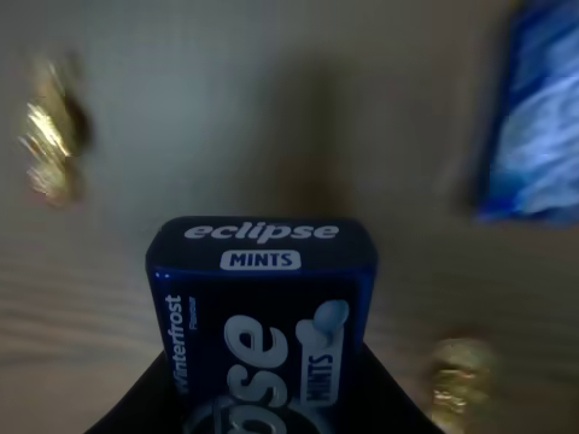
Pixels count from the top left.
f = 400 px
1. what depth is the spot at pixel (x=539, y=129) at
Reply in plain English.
The distance between the lens and the spot at pixel (x=539, y=129) is 146 millimeters.
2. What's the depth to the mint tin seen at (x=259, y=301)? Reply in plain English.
The z-distance from the camera to the mint tin seen at (x=259, y=301) is 60 millimeters.
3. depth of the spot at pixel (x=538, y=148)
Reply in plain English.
The spot at pixel (x=538, y=148) appears at a camera distance of 148 millimeters.
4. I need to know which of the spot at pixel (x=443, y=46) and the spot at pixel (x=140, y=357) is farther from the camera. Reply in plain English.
Seen from the camera, of the spot at pixel (x=443, y=46) and the spot at pixel (x=140, y=357) the further one is the spot at pixel (x=140, y=357).
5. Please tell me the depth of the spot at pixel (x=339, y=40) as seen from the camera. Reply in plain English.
From where the picture was taken, the spot at pixel (x=339, y=40) is about 160 millimeters away.
